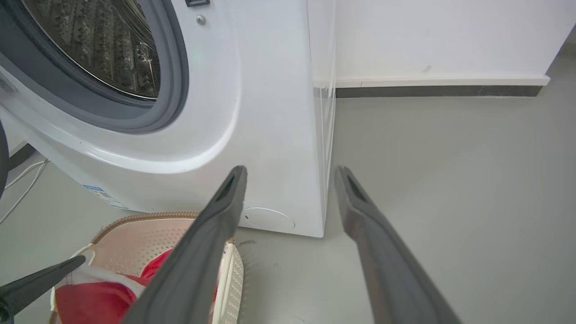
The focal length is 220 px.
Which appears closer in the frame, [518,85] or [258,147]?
[258,147]

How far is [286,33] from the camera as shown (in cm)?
18.4

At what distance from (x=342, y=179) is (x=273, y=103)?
6.30 inches

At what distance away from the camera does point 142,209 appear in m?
0.583

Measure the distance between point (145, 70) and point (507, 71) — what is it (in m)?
1.078

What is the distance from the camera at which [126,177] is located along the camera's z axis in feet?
1.484

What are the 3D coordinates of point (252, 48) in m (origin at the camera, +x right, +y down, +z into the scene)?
(-0.031, -0.099, 0.199)

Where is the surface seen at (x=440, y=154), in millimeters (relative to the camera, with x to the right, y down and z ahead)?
(433, -13, 613)

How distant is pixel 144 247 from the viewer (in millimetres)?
503

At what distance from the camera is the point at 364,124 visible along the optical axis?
75.7cm

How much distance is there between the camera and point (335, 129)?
30.04 inches

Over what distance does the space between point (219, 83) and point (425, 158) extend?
1.944 ft

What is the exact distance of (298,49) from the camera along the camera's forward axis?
19.1 cm

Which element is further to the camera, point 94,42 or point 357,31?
point 357,31

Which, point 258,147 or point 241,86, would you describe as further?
point 258,147

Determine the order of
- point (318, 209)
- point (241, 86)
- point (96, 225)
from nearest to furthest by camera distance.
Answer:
point (241, 86)
point (318, 209)
point (96, 225)

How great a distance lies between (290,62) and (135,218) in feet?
1.468

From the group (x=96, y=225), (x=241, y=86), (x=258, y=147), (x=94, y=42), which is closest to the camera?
(x=241, y=86)

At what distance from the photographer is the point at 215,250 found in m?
0.072

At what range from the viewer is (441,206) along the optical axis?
514 millimetres

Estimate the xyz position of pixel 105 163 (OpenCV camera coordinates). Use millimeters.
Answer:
(-351, 9, 425)

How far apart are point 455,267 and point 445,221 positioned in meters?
0.102

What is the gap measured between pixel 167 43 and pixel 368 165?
0.558 m
